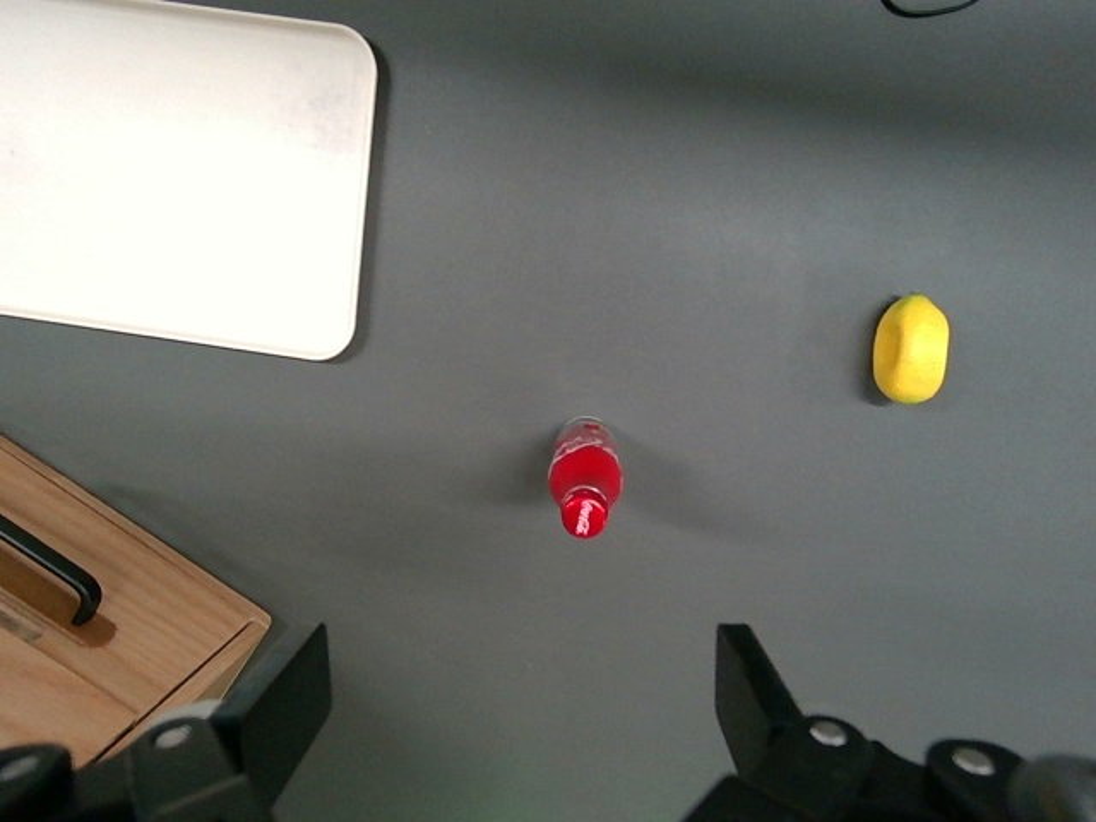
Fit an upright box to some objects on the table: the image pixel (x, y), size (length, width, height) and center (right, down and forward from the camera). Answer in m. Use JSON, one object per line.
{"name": "red bottle", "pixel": [584, 475], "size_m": [0.048, 0.044, 0.189], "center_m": [0.028, 0.036, 0.480]}
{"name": "yellow lemon", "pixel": [911, 338], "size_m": [0.080, 0.043, 0.054], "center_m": [0.284, -0.050, 0.518]}

